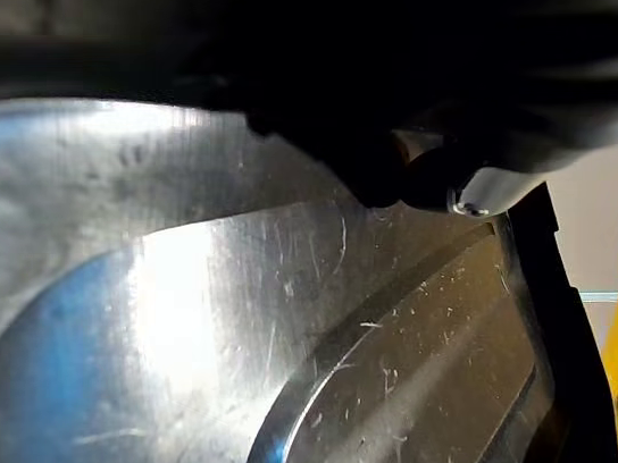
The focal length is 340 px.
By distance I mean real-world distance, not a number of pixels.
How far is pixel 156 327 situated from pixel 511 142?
0.069 metres

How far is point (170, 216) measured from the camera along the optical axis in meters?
0.057

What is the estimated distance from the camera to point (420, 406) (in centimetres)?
9.4

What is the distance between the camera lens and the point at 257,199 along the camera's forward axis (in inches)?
2.61

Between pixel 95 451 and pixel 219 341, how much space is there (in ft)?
0.075

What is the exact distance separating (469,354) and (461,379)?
10mm

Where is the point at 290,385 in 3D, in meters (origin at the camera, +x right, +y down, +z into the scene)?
(-0.004, 0.032, 0.070)

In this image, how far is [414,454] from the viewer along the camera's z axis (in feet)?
0.293

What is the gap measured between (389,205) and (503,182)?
0.027 meters

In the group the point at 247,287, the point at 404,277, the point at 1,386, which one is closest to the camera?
the point at 1,386

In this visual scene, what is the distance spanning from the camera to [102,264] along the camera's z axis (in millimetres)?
52

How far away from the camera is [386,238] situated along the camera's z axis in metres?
0.090

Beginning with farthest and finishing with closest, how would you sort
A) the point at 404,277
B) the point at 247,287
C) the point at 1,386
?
the point at 404,277, the point at 247,287, the point at 1,386

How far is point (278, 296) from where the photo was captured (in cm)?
6.9

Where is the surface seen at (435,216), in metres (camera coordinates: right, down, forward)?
(0.039, -0.005, 0.104)

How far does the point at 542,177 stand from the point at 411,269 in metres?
0.040

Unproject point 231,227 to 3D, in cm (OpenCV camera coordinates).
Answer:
(-1.4, -0.1, 6.4)

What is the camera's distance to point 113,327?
5.1cm

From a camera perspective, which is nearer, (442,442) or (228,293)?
(228,293)

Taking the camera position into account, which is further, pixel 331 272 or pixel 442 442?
pixel 442 442

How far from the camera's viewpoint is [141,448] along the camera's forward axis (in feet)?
0.170

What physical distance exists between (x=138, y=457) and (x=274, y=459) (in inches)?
0.99
